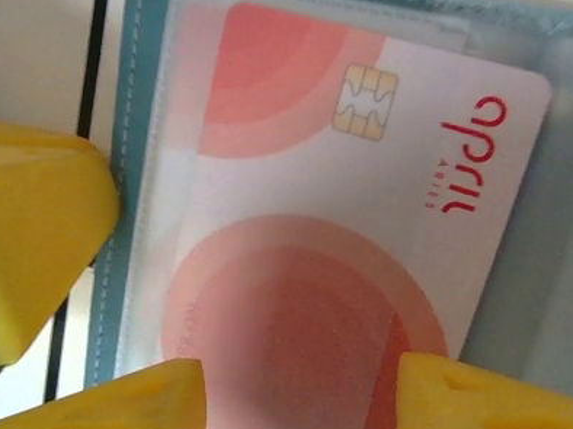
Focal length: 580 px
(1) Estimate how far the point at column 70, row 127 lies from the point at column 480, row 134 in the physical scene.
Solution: 9.0cm
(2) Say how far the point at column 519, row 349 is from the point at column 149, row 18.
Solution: 9.0cm
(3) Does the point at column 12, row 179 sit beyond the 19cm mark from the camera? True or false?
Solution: false
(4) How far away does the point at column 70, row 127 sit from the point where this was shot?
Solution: 13.0cm
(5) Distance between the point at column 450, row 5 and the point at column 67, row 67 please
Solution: 8.5cm
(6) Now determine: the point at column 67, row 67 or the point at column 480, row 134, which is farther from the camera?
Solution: the point at column 67, row 67
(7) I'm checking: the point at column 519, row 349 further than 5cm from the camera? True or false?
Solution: true
